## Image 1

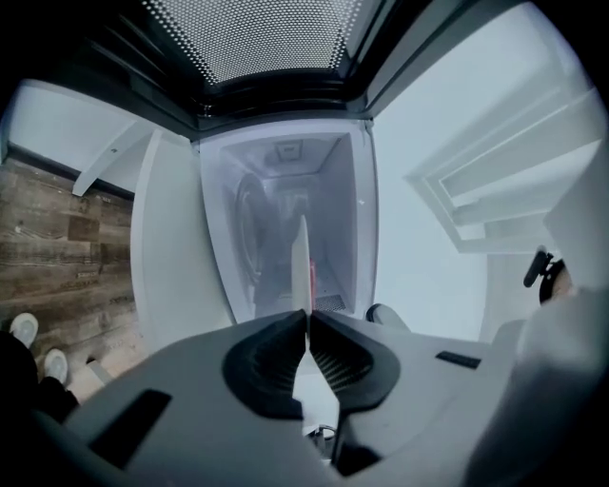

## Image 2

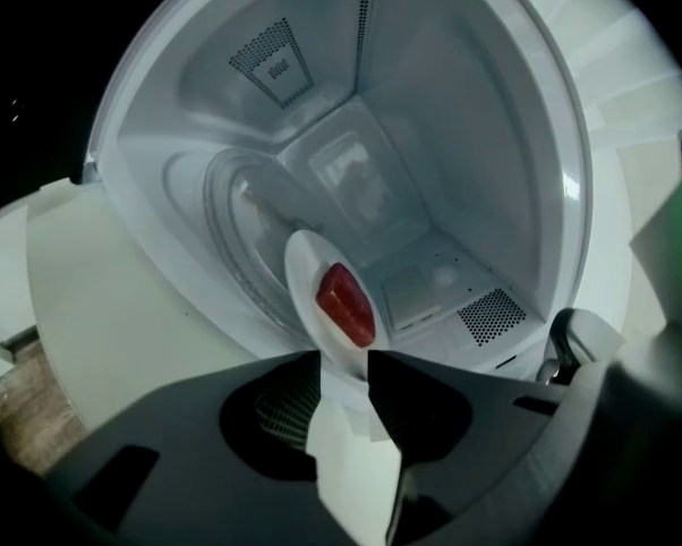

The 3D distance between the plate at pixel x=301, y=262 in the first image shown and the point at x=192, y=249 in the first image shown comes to 0.158 meters.
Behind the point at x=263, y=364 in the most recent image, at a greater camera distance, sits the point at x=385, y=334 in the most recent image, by 0.100 meters.
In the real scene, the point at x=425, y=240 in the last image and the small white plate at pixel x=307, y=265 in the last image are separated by 0.230 meters, point to point.
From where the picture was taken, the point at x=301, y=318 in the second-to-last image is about 0.097 meters away.
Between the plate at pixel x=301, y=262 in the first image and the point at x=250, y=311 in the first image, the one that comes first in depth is the plate at pixel x=301, y=262 in the first image.
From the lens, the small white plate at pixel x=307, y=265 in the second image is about 0.125 meters away.
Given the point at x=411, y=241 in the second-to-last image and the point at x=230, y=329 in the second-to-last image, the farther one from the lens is the point at x=411, y=241 in the second-to-last image.
